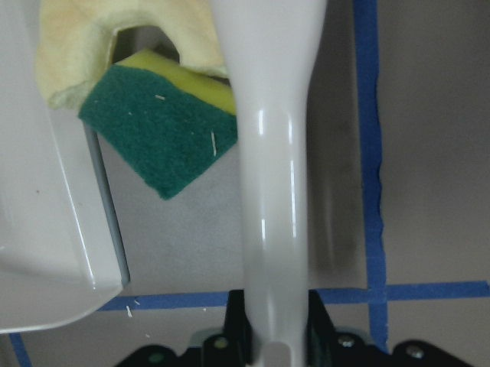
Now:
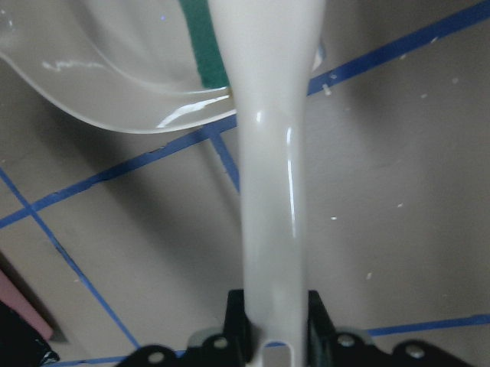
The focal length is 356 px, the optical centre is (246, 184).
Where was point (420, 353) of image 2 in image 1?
on the gripper
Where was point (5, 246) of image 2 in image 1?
out of view
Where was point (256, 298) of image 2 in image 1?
moved
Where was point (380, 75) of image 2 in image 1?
[182, 316]
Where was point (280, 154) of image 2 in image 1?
moved
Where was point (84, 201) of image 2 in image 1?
out of view
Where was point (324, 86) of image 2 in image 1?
[127, 307]
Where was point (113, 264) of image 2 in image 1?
out of view
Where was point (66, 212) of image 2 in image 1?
out of view
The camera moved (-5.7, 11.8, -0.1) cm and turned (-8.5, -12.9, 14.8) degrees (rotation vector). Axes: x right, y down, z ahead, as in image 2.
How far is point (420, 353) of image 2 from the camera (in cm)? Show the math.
Match in image 1: it moves with the camera, so can't triangulate
Estimated depth ~ 10.2 cm
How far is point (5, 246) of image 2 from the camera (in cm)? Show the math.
Match in image 1: out of view, so can't triangulate
Estimated depth ~ 42.4 cm
